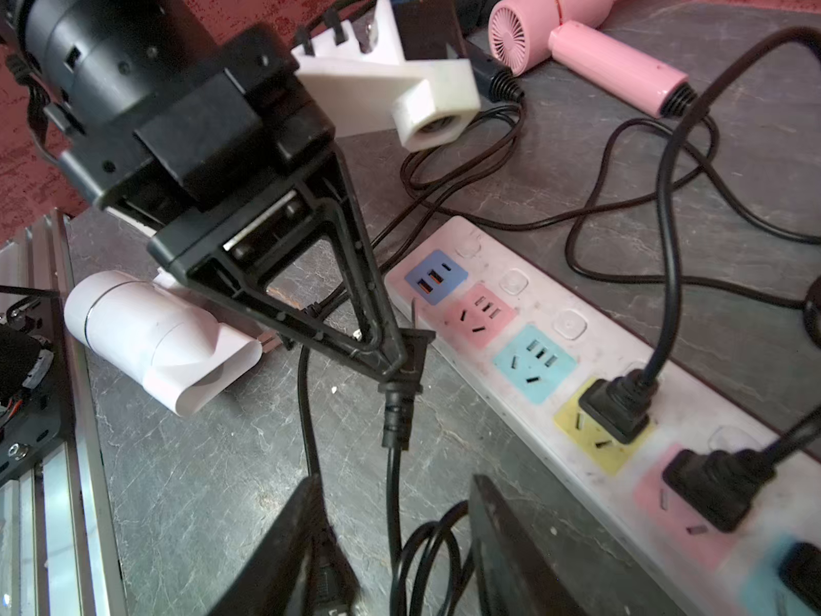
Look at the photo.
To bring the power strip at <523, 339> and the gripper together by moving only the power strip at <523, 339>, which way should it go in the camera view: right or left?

left

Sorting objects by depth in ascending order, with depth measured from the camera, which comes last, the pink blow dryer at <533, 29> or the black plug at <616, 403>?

the pink blow dryer

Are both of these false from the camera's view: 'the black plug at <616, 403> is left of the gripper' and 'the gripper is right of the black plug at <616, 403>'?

yes

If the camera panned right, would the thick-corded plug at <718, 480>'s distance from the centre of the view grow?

no

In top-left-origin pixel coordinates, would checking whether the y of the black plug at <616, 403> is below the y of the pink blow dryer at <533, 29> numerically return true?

no

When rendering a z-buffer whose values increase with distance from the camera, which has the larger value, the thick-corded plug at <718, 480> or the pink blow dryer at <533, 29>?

the pink blow dryer

